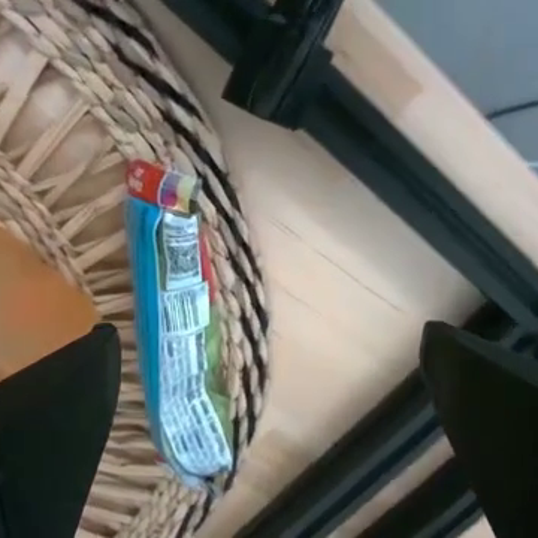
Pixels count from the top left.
### does the gripper's pointing line pass within 2 centimetres of the bright blue bar at pixel (177,332)
(Y/N)
N.

### How far forward is the bright blue bar at pixel (177,332), measured from the fingertips along where the gripper points?
5.1 centimetres.

